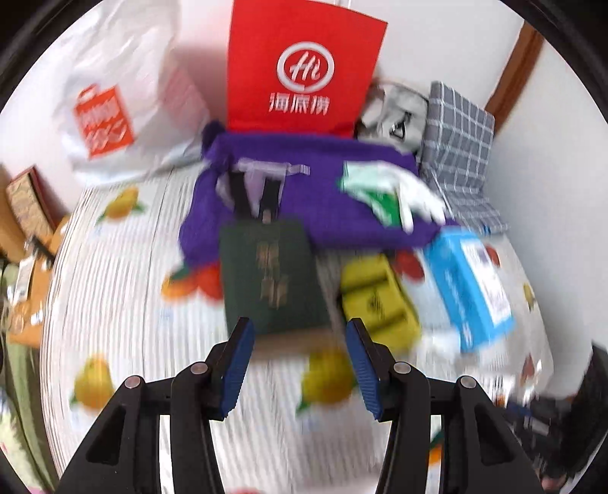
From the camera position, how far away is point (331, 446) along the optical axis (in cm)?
16.8

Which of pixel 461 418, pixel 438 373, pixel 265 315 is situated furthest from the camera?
pixel 438 373

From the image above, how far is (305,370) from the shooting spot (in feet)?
0.675

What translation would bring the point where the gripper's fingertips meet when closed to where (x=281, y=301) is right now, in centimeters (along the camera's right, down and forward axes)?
(-1.4, -0.7, 4.0)

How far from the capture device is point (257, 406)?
179 mm

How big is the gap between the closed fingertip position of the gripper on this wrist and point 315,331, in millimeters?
38

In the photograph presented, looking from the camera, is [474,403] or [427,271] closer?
[474,403]

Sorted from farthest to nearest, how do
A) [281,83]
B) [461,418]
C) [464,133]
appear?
[464,133] > [281,83] > [461,418]

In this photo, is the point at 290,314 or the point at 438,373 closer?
the point at 290,314

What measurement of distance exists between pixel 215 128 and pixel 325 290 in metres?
0.300

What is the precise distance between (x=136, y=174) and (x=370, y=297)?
14.37 inches

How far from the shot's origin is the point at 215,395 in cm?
6.7

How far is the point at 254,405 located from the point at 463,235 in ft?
1.058

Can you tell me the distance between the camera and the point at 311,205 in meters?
0.308

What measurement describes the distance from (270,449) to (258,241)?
18.8 cm

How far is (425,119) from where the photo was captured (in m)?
0.337

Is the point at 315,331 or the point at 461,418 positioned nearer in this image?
the point at 461,418

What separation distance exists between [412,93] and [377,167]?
194 millimetres

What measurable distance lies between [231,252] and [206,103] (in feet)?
0.959

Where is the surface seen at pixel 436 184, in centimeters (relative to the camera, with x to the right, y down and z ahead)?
(25.0, -14.6, 36.1)

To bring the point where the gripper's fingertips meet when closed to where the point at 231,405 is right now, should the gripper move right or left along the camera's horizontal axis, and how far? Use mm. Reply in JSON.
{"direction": "left", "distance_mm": 25}

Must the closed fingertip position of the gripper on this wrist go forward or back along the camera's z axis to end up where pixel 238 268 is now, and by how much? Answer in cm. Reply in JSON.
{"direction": "forward", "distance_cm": 4.8}

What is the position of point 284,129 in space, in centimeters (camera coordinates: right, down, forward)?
(-2.6, -22.5, 34.5)

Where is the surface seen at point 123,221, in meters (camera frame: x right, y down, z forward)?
(-0.237, -0.057, 0.245)

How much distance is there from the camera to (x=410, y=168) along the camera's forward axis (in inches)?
14.48

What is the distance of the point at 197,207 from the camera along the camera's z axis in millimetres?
237

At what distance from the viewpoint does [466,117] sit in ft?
1.037
